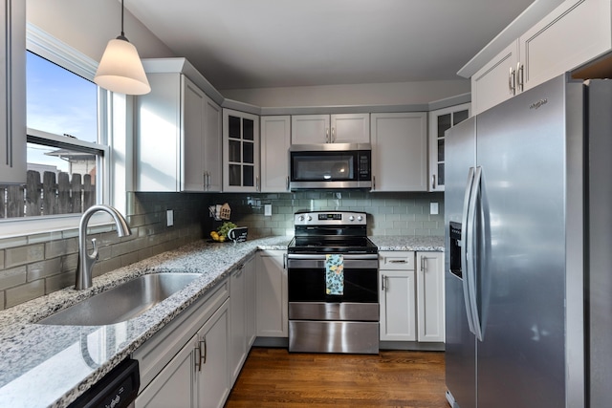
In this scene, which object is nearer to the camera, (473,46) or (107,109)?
(107,109)

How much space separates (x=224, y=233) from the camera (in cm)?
264

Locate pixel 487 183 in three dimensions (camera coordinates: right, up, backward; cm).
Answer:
(80, 9, -125)

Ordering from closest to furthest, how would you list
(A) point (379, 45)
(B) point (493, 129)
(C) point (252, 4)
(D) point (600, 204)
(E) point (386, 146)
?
(D) point (600, 204) → (B) point (493, 129) → (C) point (252, 4) → (A) point (379, 45) → (E) point (386, 146)

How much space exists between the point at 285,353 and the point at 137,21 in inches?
106

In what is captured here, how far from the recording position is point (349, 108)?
2.68 m

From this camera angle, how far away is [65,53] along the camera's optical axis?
140 cm

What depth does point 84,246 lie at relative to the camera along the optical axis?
1278 mm

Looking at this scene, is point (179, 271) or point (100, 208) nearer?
point (100, 208)

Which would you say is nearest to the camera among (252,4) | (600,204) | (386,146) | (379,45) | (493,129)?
(600,204)

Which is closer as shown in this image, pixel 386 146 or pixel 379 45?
pixel 379 45

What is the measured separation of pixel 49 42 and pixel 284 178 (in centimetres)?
183

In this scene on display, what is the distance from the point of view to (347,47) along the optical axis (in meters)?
2.23

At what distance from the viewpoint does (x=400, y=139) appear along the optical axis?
2.68 meters

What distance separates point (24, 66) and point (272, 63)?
1.96 metres

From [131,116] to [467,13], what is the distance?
89.0 inches

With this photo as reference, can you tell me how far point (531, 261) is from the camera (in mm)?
1013

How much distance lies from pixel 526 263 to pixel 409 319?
5.02ft

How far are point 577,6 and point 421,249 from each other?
167cm

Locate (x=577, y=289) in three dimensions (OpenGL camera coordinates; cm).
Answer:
(84, -26, -88)

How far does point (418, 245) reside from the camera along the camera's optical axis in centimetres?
239

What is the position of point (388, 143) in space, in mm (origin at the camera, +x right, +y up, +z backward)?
(785, 572, -2691)

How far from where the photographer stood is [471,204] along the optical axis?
49.8 inches
